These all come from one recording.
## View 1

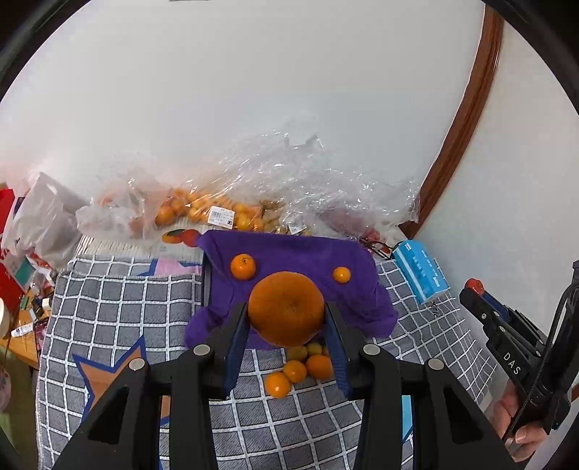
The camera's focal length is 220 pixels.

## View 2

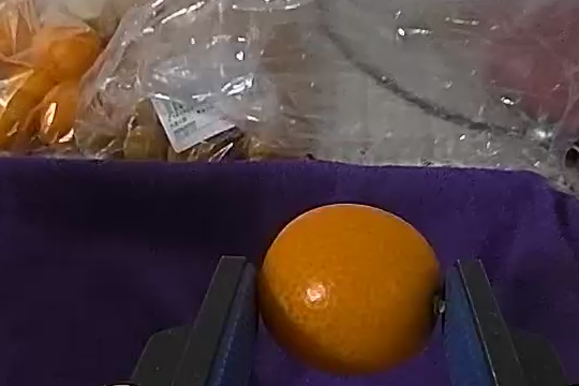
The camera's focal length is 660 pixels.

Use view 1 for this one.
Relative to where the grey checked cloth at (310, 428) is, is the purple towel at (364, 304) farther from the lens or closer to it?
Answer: Farther
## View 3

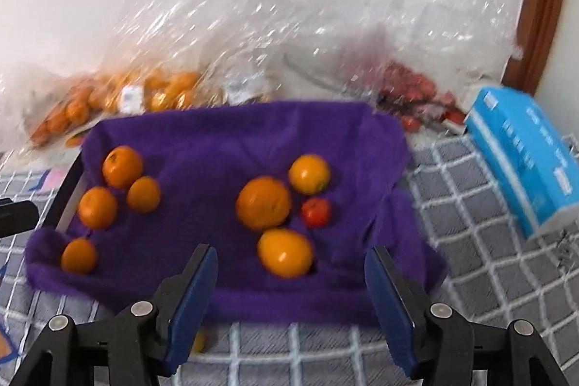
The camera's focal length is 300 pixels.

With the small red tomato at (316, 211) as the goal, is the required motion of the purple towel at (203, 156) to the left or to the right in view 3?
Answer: Right
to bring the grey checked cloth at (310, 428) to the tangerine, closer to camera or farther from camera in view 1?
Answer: Farther
